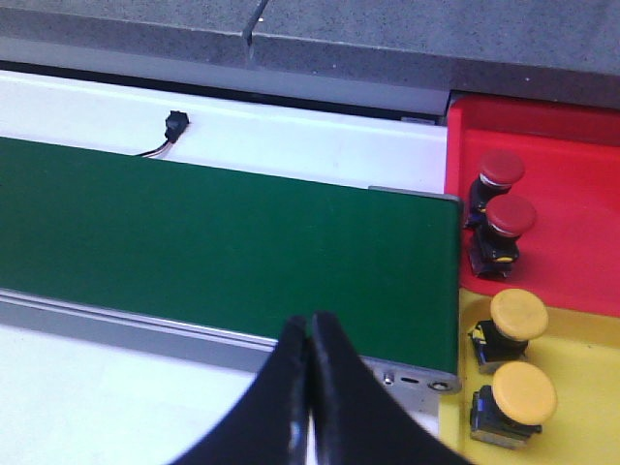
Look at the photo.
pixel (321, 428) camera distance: 8.8 cm
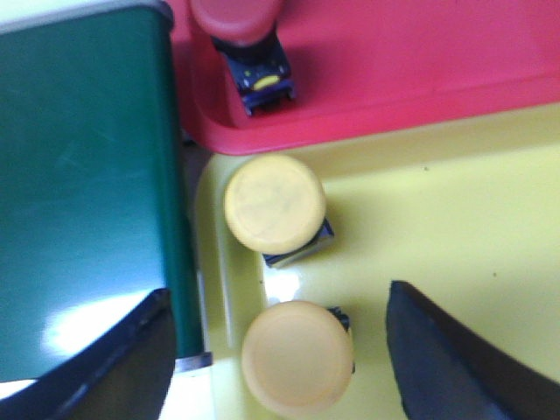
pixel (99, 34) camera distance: 19.0 cm
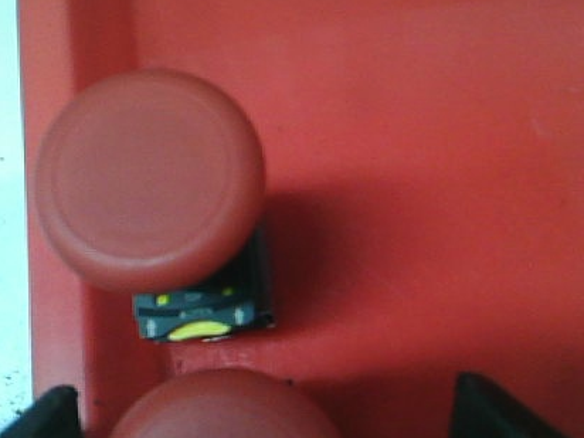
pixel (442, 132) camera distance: 19.5 cm
